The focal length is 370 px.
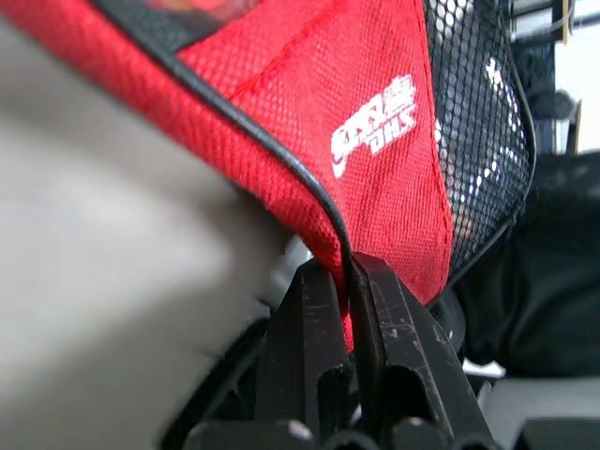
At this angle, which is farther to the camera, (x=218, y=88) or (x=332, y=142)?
(x=332, y=142)

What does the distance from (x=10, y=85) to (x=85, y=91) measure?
0.038ft

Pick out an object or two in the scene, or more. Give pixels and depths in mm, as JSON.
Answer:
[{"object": "case", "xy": [375, 131], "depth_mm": 115}]

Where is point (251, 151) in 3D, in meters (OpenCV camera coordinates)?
(-0.009, -0.013, 0.065)

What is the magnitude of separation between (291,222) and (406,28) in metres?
0.08

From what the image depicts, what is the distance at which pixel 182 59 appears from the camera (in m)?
0.07

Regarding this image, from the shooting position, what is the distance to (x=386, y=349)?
0.06m

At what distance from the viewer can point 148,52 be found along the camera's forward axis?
63mm

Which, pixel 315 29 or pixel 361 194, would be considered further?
pixel 361 194

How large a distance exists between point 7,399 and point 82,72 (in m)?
0.06

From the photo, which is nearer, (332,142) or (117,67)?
(117,67)

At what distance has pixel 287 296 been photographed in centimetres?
7.6

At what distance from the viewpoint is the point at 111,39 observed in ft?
0.20

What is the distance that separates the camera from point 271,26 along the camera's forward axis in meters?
0.07

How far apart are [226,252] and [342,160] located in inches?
1.64

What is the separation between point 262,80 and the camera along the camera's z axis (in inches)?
2.69

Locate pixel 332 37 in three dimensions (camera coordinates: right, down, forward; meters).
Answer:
(0.008, -0.046, 0.088)

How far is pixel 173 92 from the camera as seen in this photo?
0.210ft
